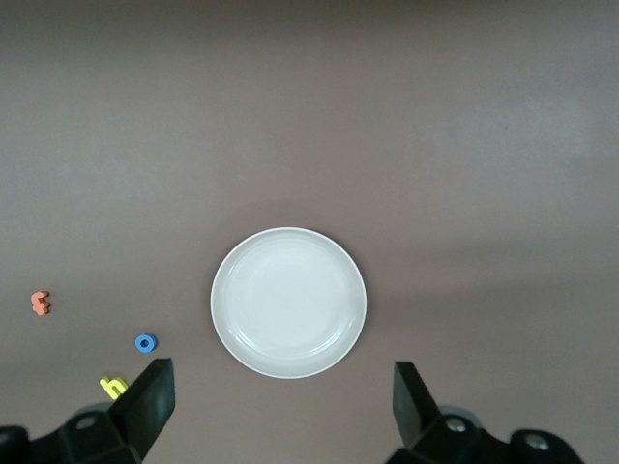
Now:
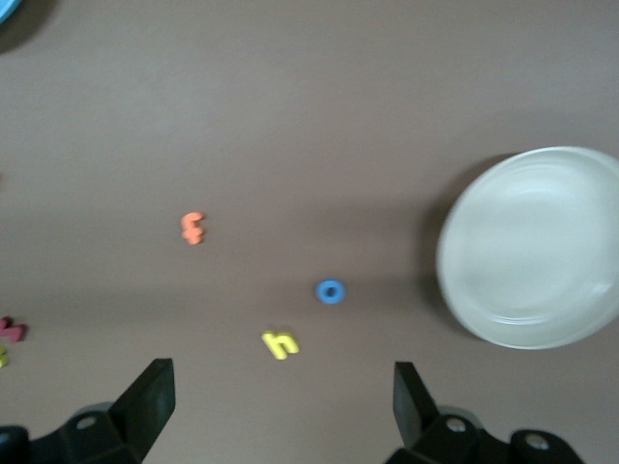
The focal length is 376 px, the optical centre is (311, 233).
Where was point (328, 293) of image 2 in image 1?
[143, 344]
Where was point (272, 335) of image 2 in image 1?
[107, 380]
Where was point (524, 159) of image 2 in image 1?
[265, 237]
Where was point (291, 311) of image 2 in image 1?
[119, 361]
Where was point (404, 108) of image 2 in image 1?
[179, 208]
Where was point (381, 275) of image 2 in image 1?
[182, 329]
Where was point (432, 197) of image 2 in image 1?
[210, 268]
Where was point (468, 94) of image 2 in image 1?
[223, 194]
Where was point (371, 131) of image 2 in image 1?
[159, 225]
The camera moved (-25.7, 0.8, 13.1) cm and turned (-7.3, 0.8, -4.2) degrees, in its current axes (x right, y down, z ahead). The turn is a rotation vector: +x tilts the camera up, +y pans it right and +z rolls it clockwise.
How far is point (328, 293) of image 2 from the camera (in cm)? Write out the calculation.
Same point in image 1: (143, 344)
Lens distortion: small
With the camera's turn undone = (143, 344) rotated by (7.3, -0.8, 4.2) degrees = (135, 282)
Parallax in x = 135 - 328 = -193 px
Pixels from centre = 135 - 311 = -176 px
Depth = (focal length · move right - pixels from centre · move ahead) / parallax = (376 · (-25.7) - (-176) · 13.1) / (-193) = (-9663.2 - (-2305.6)) / (-193) = -7357.6 / (-193) = 38.1 cm
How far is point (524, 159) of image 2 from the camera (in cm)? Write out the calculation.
Same point in image 1: (265, 237)
Lens distortion: small
With the camera's turn undone = (265, 237) rotated by (7.3, -0.8, 4.2) degrees = (261, 185)
Parallax in x = 261 - 524 = -263 px
Pixels from centre = 261 - 311 = -50 px
Depth = (focal length · move right - pixels from centre · move ahead) / parallax = (376 · (-25.7) - (-50) · 13.1) / (-263) = (-9663.2 - (-655)) / (-263) = -9008.2 / (-263) = 34.3 cm
